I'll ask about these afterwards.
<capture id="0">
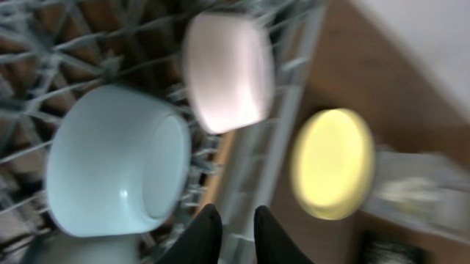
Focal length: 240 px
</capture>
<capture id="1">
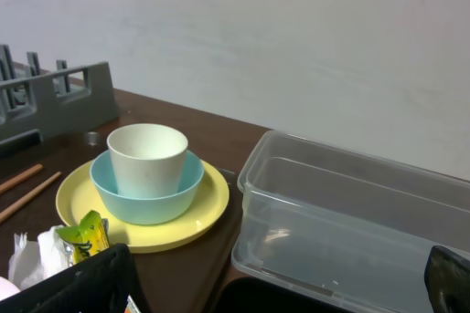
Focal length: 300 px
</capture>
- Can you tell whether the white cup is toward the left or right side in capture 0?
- Left
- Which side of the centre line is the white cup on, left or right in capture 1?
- Left
